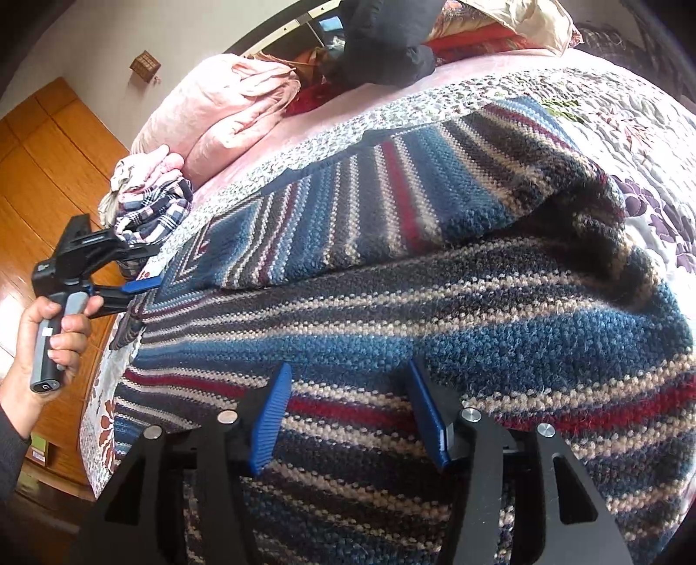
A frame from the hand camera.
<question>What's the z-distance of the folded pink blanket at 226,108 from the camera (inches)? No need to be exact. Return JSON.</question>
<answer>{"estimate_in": 23}</answer>
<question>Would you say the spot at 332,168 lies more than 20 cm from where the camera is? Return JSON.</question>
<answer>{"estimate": true}</answer>
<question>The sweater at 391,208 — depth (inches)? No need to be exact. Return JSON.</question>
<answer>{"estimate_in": 7}</answer>
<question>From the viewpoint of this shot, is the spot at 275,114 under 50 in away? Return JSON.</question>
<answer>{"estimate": true}</answer>
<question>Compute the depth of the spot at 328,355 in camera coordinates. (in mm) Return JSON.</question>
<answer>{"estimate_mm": 152}</answer>
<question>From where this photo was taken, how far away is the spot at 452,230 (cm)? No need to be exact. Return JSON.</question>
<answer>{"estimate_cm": 14}</answer>
